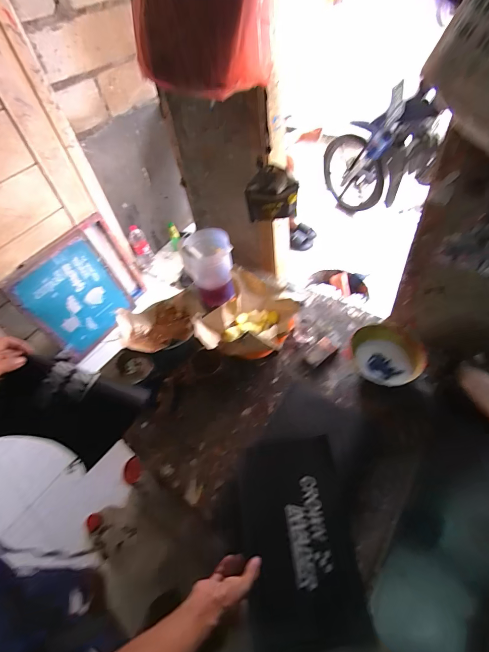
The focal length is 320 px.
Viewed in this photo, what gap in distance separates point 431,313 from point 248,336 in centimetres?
51.0

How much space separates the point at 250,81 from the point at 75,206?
59.55 inches

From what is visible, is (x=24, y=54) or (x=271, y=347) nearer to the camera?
(x=271, y=347)

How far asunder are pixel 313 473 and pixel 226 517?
207 mm

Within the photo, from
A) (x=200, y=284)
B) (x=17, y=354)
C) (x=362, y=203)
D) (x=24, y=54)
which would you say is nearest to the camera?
(x=17, y=354)

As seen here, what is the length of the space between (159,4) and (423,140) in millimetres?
1800

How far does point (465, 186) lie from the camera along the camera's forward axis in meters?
0.60

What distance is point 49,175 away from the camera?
1.53 meters

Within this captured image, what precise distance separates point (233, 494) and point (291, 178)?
0.75 m

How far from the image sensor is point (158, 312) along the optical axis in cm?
101.9

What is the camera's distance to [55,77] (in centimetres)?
155.1

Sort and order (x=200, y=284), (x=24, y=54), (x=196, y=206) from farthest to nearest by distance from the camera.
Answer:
1. (x=24, y=54)
2. (x=196, y=206)
3. (x=200, y=284)

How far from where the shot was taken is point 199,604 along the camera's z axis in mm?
506

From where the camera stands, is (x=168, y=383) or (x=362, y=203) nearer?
(x=168, y=383)

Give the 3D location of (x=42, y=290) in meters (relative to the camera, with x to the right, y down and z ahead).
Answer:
(-1.022, -0.190, 1.650)

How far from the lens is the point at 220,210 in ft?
3.71

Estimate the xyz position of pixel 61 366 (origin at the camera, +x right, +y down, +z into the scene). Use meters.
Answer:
(-0.290, 0.061, 0.529)

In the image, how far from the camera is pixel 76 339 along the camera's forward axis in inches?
72.27

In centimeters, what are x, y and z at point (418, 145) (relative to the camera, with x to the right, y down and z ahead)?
(101.5, -105.8, 177.4)

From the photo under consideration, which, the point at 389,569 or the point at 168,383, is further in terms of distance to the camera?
the point at 389,569

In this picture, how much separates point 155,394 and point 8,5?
1730 mm

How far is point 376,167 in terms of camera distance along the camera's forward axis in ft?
6.88

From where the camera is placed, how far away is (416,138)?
1759 millimetres
